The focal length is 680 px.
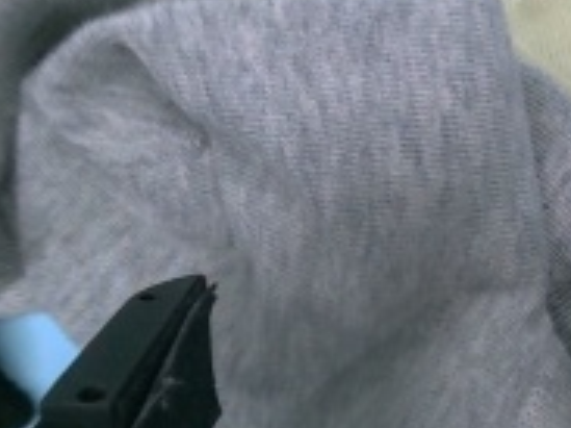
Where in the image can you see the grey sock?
(369, 217)

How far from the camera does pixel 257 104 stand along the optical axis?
0.310 ft

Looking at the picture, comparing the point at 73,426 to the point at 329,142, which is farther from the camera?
the point at 329,142

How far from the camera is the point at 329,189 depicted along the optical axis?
93mm

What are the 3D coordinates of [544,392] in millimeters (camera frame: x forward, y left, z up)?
(87, -35, -24)

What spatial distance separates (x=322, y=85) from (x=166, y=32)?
0.026 meters

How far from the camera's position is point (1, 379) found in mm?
144

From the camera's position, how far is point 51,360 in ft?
0.472

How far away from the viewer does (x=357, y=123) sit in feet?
0.341

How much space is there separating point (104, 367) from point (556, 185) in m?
0.065

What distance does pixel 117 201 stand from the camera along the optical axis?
0.102 metres

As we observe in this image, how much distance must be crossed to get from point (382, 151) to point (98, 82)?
1.54 inches

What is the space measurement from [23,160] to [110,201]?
28mm

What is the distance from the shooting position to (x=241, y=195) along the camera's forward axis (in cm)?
10.4

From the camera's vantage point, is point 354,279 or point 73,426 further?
point 354,279

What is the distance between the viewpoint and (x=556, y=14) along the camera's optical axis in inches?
4.97

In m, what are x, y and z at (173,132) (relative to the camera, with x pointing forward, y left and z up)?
(0.096, 0.015, 0.011)
